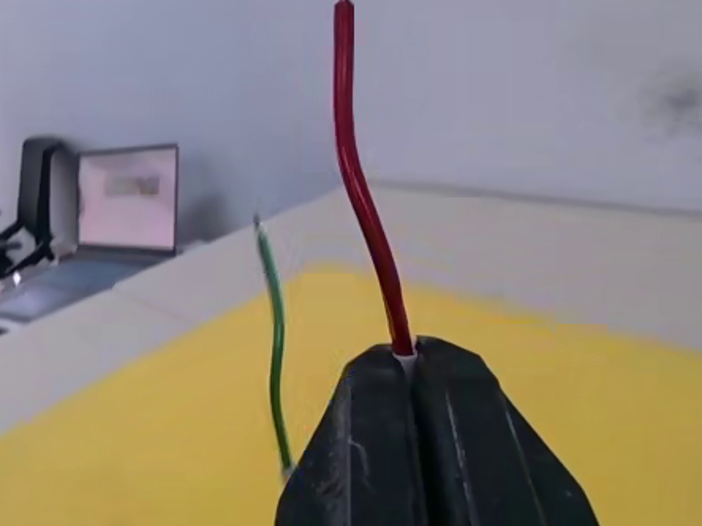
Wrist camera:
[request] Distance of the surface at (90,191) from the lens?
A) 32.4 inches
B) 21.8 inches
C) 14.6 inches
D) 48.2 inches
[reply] D
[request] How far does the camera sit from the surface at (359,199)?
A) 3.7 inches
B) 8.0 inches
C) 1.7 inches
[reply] A
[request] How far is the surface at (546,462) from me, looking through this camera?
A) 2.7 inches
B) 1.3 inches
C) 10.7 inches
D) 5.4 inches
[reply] A
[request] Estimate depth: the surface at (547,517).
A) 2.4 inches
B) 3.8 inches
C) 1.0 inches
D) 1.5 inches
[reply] A
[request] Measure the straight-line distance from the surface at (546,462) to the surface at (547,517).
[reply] 0.3 inches
